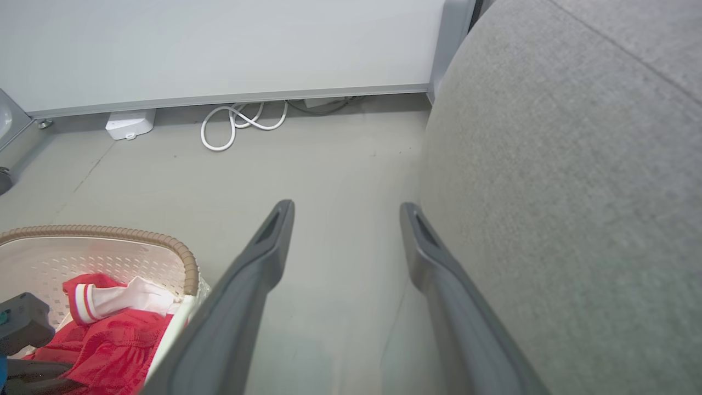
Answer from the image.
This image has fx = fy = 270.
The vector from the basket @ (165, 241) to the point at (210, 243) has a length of 187 millimetres.
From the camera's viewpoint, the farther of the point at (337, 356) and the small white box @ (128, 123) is the small white box @ (128, 123).
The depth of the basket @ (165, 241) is 261 millimetres.
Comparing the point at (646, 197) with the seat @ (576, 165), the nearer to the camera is the point at (646, 197).
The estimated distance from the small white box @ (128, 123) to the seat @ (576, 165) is 798 millimetres.
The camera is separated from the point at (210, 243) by 439 millimetres.
